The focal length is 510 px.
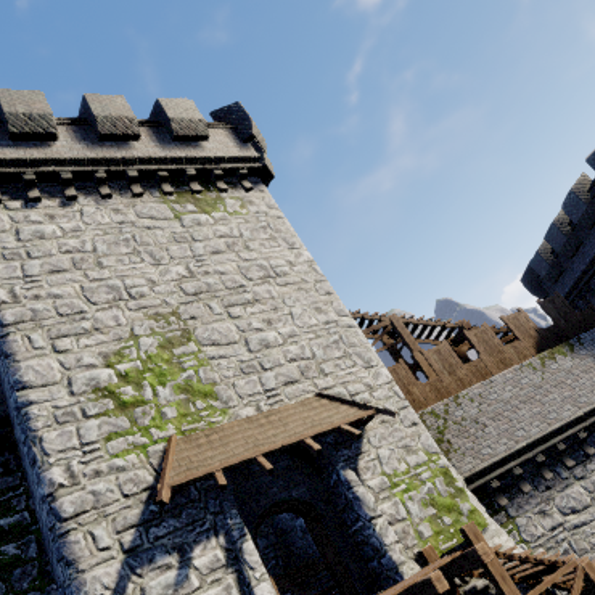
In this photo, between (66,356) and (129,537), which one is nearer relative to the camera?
(129,537)

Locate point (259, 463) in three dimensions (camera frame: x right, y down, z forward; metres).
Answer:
(-0.85, 3.69, 10.95)

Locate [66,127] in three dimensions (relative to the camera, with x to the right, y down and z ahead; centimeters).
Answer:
(-732, -525, 1679)

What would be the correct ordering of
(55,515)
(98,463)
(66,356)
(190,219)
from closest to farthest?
(55,515)
(98,463)
(66,356)
(190,219)

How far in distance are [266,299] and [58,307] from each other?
5.73 meters

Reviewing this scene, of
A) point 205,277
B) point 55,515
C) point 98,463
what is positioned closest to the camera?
point 55,515

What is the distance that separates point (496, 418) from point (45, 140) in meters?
17.0

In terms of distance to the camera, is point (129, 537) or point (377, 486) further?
point (377, 486)

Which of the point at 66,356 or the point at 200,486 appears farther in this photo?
the point at 66,356

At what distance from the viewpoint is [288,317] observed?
15.4m

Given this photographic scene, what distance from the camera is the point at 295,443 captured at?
11.9 meters

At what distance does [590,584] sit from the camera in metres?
10.7

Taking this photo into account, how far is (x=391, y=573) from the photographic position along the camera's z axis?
36.7 ft

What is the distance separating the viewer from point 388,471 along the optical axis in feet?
42.4

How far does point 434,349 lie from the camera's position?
1964cm

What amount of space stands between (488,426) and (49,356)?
1374cm

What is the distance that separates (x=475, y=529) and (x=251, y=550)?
185 inches

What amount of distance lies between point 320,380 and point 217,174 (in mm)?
8387

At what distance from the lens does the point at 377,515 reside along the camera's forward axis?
463 inches

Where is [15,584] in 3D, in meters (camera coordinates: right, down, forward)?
(-6.45, 6.56, 10.93)

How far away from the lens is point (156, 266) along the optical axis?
14.9 m

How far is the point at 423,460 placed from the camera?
13578mm

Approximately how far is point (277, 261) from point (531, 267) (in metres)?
21.4
